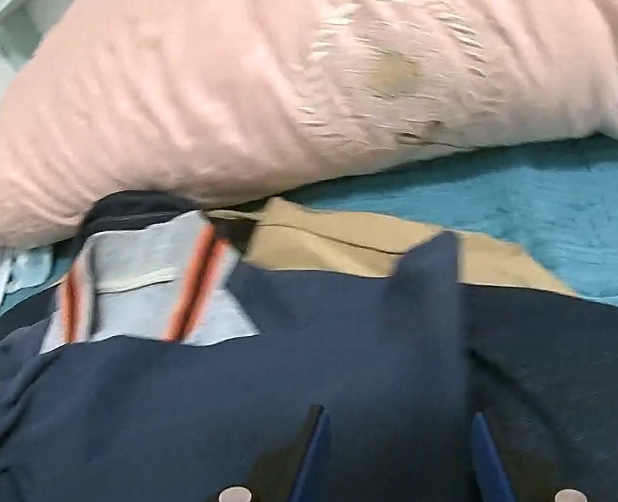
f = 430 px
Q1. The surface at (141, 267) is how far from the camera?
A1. 11.6 inches

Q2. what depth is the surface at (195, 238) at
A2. 11.0 inches

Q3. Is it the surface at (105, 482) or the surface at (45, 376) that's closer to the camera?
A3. The surface at (105, 482)

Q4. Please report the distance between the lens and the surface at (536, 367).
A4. 5.2 inches

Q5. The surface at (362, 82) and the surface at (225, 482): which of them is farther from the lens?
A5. The surface at (362, 82)

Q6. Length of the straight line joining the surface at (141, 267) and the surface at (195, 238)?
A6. 2.0 inches

